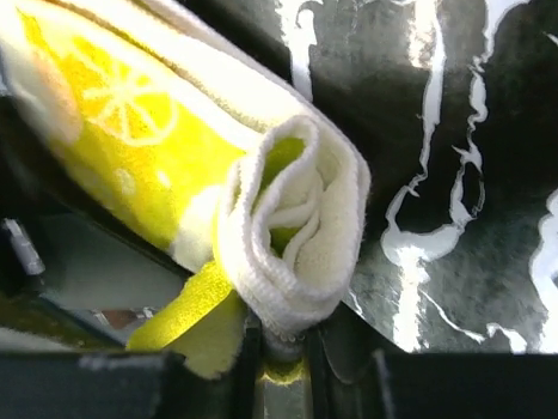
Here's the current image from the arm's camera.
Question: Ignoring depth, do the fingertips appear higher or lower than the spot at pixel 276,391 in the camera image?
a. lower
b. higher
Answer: b

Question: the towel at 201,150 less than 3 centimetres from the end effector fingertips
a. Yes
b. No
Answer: b

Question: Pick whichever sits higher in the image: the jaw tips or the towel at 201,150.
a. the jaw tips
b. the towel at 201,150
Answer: b

